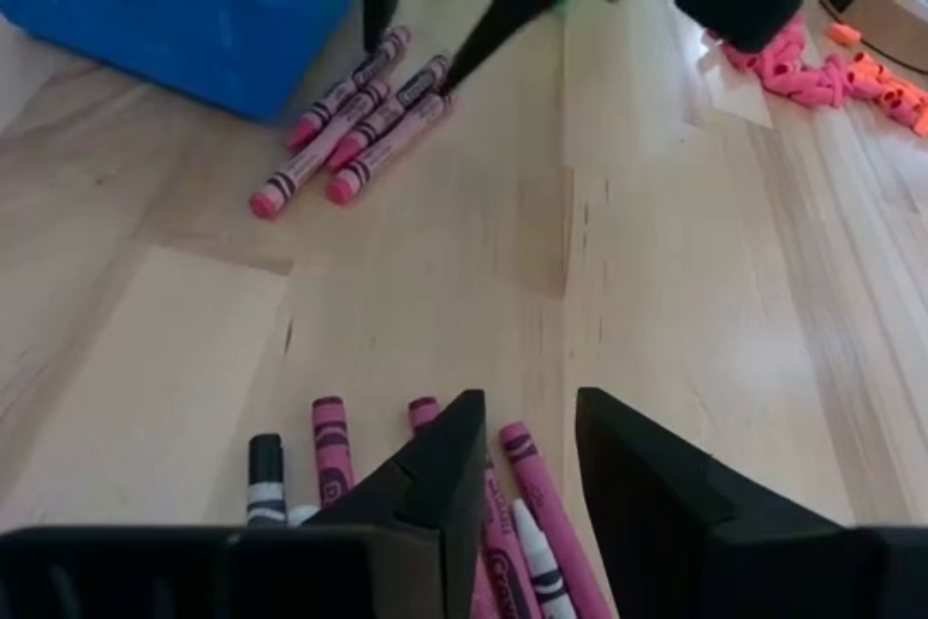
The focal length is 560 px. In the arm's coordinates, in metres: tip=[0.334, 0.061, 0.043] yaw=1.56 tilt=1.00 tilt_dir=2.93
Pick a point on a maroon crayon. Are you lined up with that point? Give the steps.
Maroon crayon: at (329, 415)
Spot straight below the gripper: (459, 492)
Error right in the picture ~ -0.038 m
Error up in the picture ~ 0.014 m
Picture right, in the arm's axes = (cos(yaw), sin(yaw)) = (cos(1.56), sin(1.56)) = (0.011, 1.000)
Picture up, in the arm's axes = (-sin(yaw), cos(yaw)) = (-1.000, 0.011)
Move = error right * picture right + error up * picture up = -0.038 * (0.011, 1.000) + 0.014 * (-1.000, 0.011) = (-0.014, -0.038) m
New position = tip + move = (0.334, 0.061) + (-0.014, -0.038) = (0.320, 0.023) m
Length of the move = sqrt((-0.014)**2 + (-0.038)**2) = 0.040 m
Lined up (within 0.02 m)? 0.040 >= 0.02, so no
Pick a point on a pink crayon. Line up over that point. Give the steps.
Pink crayon: at (375, 67)
Spot straight below the gripper: (459, 492)
Error right in the picture ~ -0.045 m
Error up in the picture ~ 0.166 m
Picture right, in the arm's axes = (cos(yaw), sin(yaw)) = (cos(1.56), sin(1.56)) = (0.011, 1.000)
Picture up, in the arm's axes = (-sin(yaw), cos(yaw)) = (-1.000, 0.011)
Move = error right * picture right + error up * picture up = -0.045 * (0.011, 1.000) + 0.166 * (-1.000, 0.011) = (-0.166, -0.043) m
New position = tip + move = (0.334, 0.061) + (-0.166, -0.043) = (0.168, 0.018) m
Length of the move = sqrt((-0.166)**2 + (-0.043)**2) = 0.171 m
Already lined up (within 0.02 m)? 0.171 >= 0.02, so no
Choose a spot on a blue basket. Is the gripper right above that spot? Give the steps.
Blue basket: at (231, 50)
Spot straight below the gripper: (459, 492)
Error right in the picture ~ -0.088 m
Error up in the picture ~ 0.118 m
Picture right, in the arm's axes = (cos(yaw), sin(yaw)) = (cos(1.56), sin(1.56)) = (0.011, 1.000)
Picture up, in the arm's axes = (-sin(yaw), cos(yaw)) = (-1.000, 0.011)
Move = error right * picture right + error up * picture up = -0.088 * (0.011, 1.000) + 0.118 * (-1.000, 0.011) = (-0.119, -0.087) m
New position = tip + move = (0.334, 0.061) + (-0.119, -0.087) = (0.215, -0.026) m
Length of the move = sqrt((-0.119)**2 + (-0.087)**2) = 0.147 m
Lined up (within 0.02 m)? 0.147 >= 0.02, so no
